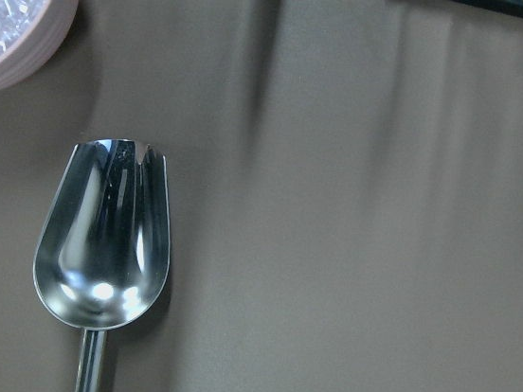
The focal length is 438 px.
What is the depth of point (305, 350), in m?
0.37
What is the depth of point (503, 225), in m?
0.37
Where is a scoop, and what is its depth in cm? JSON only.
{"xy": [104, 232], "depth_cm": 33.6}
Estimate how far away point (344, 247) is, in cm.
36.5
